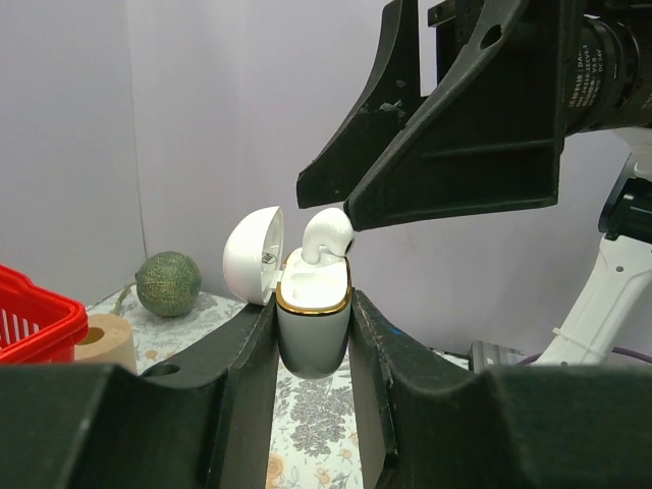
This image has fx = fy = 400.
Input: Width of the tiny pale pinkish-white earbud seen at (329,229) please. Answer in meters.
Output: 0.018 m
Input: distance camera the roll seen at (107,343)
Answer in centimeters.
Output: 51.9 cm
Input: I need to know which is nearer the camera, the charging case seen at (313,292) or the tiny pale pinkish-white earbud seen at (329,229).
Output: The charging case
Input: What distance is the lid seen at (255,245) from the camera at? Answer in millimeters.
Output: 111 mm
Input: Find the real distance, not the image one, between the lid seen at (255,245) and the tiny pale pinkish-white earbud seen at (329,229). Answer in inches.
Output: 1.5 in
